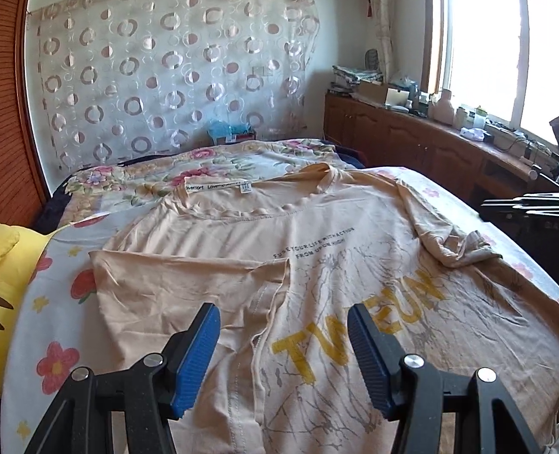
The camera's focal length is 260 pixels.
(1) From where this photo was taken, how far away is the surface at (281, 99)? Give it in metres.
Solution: Measured from the camera, the surface at (281, 99) is 1.972 m away.
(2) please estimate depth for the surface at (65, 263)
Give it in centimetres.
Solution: In camera coordinates, the surface at (65, 263) has a depth of 25.0 cm.
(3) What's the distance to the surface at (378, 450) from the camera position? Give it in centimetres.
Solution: From where the picture was taken, the surface at (378, 450) is about 11.2 cm away.
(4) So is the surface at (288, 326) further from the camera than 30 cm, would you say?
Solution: No
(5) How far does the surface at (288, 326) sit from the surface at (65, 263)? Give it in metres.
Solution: The distance from the surface at (65, 263) to the surface at (288, 326) is 0.282 m.
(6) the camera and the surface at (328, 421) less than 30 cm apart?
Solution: Yes
